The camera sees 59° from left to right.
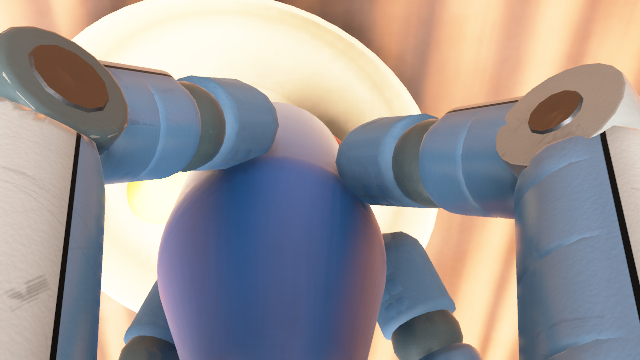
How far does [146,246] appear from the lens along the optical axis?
0.347 metres

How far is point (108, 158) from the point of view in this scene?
0.297 ft

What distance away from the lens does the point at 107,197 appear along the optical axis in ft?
1.081

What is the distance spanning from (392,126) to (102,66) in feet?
0.198

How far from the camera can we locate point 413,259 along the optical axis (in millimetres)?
155

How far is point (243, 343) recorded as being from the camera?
9.1 centimetres

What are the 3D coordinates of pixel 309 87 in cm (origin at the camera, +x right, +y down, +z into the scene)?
(-0.5, -4.8, 29.5)

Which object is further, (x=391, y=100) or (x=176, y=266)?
(x=391, y=100)

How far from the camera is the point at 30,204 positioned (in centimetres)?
6.3

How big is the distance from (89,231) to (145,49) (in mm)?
231

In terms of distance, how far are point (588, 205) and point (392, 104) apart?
211mm

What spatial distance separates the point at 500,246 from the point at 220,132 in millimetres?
284

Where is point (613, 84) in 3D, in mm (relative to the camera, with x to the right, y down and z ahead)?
(42, -14, 80)

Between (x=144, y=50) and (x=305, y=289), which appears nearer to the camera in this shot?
(x=305, y=289)

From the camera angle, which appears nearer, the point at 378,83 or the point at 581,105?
the point at 581,105

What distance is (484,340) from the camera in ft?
1.342

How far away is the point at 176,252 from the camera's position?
0.402 ft

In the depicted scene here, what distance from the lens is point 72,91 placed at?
8.1 cm

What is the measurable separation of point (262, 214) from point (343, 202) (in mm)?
21

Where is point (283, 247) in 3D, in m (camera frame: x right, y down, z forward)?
(-0.007, 0.013, 0.108)

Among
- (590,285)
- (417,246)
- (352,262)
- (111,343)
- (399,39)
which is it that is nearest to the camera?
(590,285)

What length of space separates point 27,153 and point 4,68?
15 mm

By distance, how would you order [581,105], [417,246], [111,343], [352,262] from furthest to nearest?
[111,343] > [417,246] > [352,262] > [581,105]
